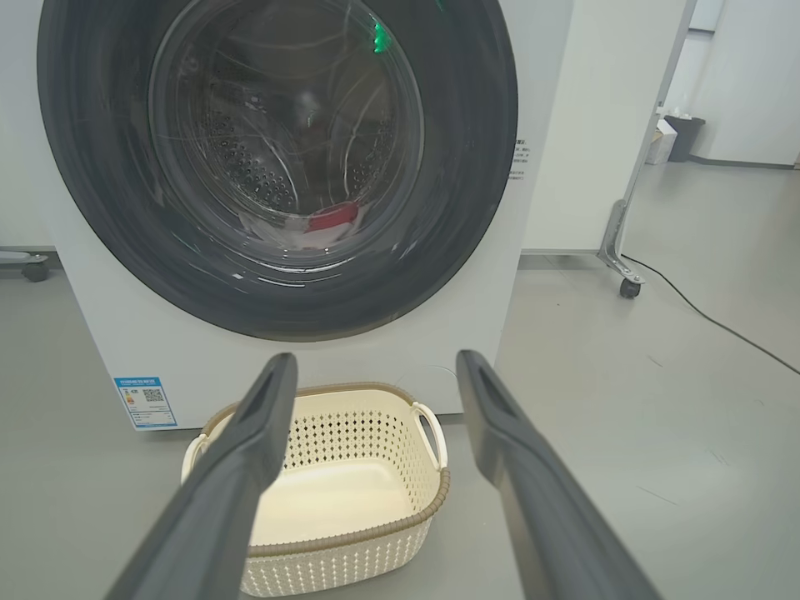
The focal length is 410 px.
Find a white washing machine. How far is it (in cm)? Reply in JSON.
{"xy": [282, 147], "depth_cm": 50.5}
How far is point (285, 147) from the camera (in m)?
0.506
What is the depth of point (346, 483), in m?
0.616
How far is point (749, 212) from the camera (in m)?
2.002
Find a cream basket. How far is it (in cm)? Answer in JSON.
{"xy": [348, 505], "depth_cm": 58.3}
